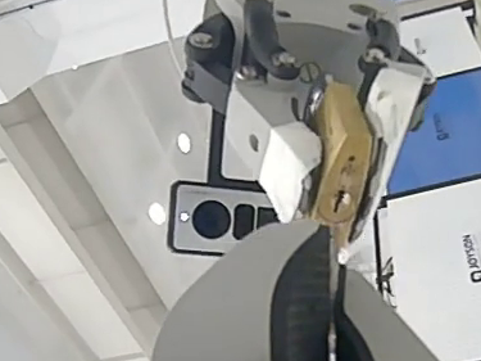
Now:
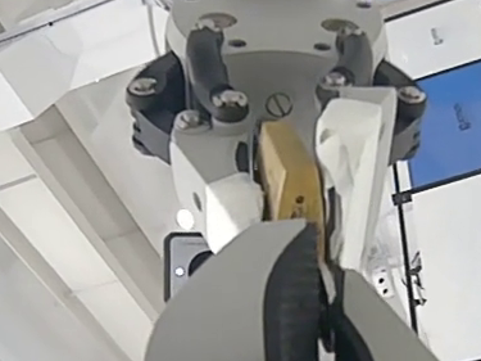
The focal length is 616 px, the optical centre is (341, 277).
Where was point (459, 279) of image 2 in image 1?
[430, 287]
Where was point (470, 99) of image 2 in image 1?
[449, 110]
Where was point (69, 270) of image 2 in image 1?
[36, 258]
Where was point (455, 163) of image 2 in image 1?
[432, 172]
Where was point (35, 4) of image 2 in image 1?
out of view
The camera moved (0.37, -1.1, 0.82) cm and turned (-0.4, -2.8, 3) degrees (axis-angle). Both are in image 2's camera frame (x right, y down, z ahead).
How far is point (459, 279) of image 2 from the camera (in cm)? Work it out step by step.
Match in image 1: (430, 287)
Lens distortion: small
With the camera's turn undone = (430, 287) rotated by (0.4, 2.8, -3) degrees = (461, 277)
Disparity in x = 461 - 459 = 2 px, too small to triangulate
Estimated depth ≈ 312.7 cm
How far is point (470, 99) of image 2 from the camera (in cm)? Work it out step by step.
Match in image 1: (449, 110)
Lens distortion: small
With the camera's turn undone = (449, 110) rotated by (0.4, 2.8, -3) degrees = (471, 97)
Disparity in y = 97 - 99 = -2 px, too small to triangulate
Estimated depth ≈ 428.4 cm
